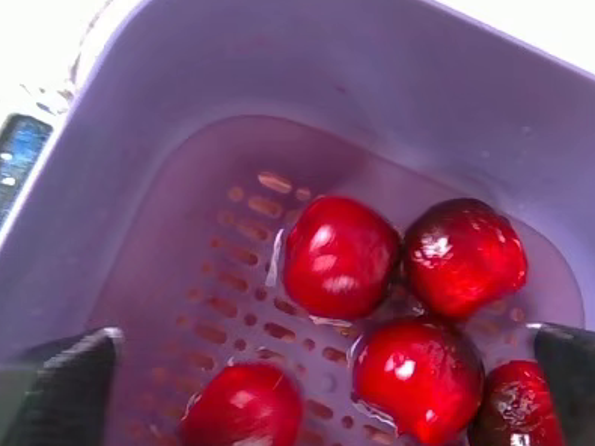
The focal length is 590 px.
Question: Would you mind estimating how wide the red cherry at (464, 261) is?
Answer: 2.9 cm

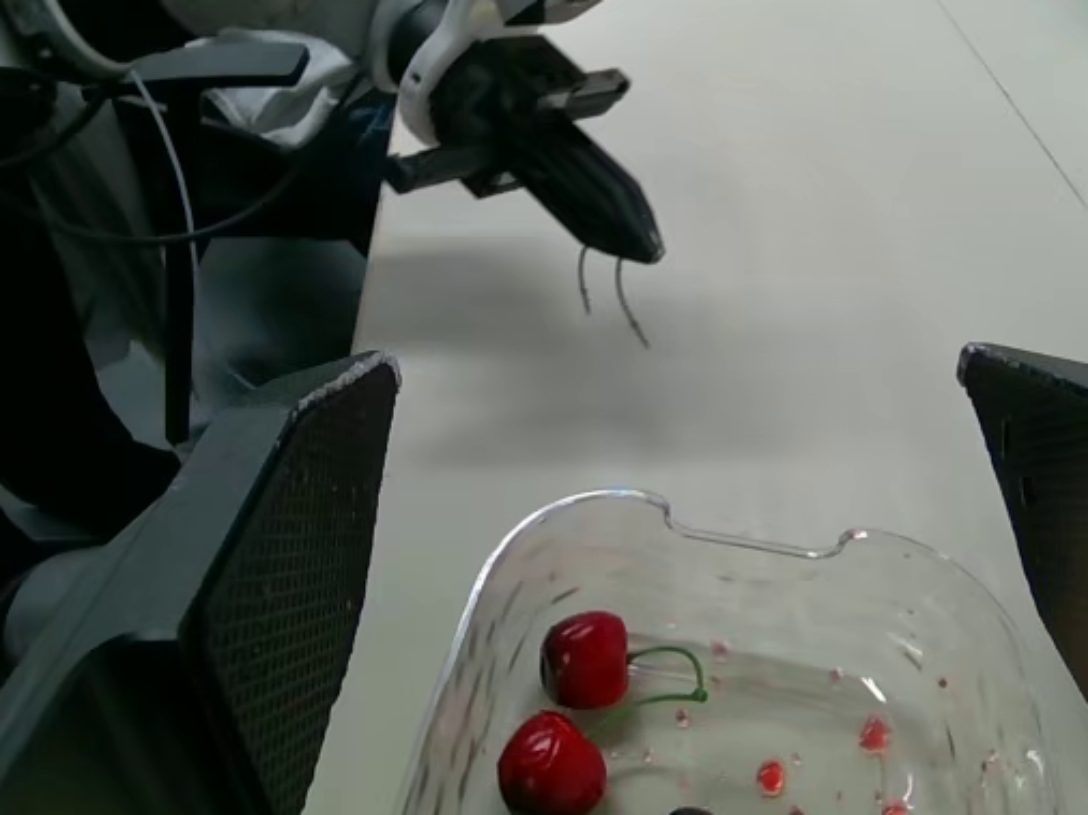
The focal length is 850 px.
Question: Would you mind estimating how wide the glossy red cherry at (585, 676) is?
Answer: 2.8 cm

